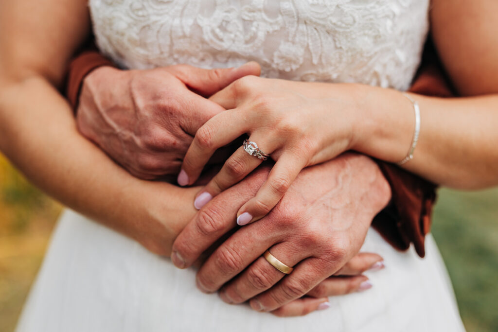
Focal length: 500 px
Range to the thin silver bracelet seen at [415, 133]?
Somewhere near 13.6 in.

